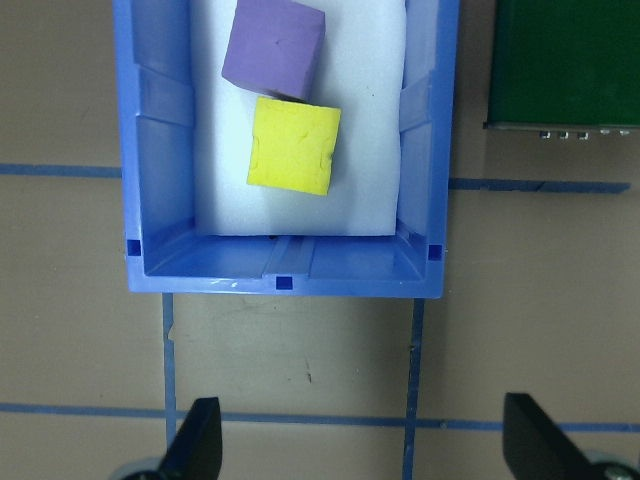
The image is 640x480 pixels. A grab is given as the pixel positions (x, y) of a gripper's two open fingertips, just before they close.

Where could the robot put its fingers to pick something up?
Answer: [[244, 139], [347, 156]]

